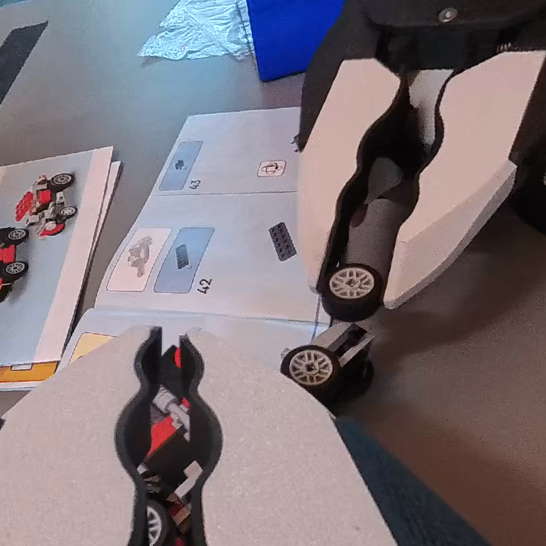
- Pick the farther one: the surface at column 407, row 367 or the surface at column 266, row 225.
- the surface at column 266, row 225
- i need the depth for the surface at column 327, row 220
I need it in mm.
- 201 mm
- I need to know which of the surface at column 516, row 100 and the surface at column 246, row 238 is farther from the camera.
- the surface at column 246, row 238
- Let me know the depth of the surface at column 116, row 48. I need it in mm.
- 534 mm
- From the camera's point of view, is the surface at column 345, row 9 more than 400 mm away?
- no
- What is the direct line distance between the surface at column 345, row 9 and the surface at column 266, row 225? I need it in mm.
- 108 mm
